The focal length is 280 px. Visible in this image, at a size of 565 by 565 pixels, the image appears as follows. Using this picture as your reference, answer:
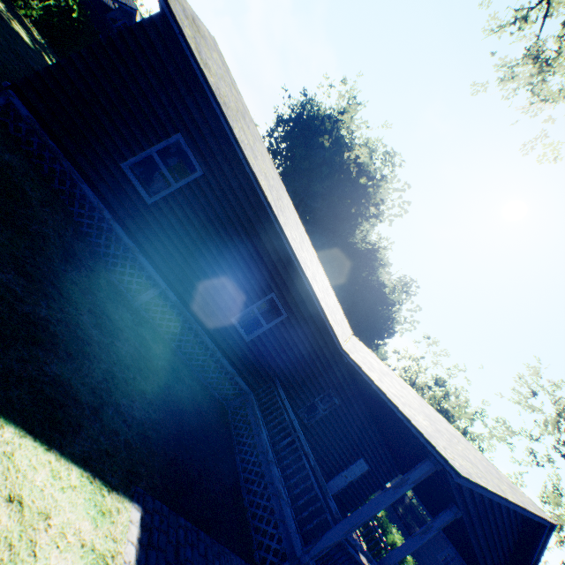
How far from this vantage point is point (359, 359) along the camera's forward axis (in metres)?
9.27

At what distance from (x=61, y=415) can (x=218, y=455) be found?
15.4 feet

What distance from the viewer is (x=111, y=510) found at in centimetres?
366

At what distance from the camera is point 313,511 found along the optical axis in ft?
28.9

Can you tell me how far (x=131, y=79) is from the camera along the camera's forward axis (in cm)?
620

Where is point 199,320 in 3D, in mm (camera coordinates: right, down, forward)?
(-2529, 1164, 8562)

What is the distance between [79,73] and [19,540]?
7734mm

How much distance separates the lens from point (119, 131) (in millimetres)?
6438

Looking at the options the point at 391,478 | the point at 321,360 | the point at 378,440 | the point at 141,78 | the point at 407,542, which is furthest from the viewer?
the point at 391,478

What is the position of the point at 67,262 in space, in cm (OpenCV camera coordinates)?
(-460, -43, 605)

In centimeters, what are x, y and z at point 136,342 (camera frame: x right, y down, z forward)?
(-353, 144, 682)

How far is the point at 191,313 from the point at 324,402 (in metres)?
15.3

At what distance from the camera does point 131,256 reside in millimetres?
7453

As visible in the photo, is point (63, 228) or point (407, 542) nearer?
point (63, 228)

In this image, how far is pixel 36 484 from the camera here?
303cm

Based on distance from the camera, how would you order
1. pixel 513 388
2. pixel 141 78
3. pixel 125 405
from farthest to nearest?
pixel 513 388 > pixel 141 78 > pixel 125 405

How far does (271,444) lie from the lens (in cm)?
821

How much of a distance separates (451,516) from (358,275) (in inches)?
1550

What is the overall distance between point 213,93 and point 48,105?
11.6 ft

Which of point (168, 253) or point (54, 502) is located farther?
point (168, 253)

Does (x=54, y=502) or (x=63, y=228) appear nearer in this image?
(x=54, y=502)

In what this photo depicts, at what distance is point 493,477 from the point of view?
289 inches

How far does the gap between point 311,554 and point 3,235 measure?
324 inches
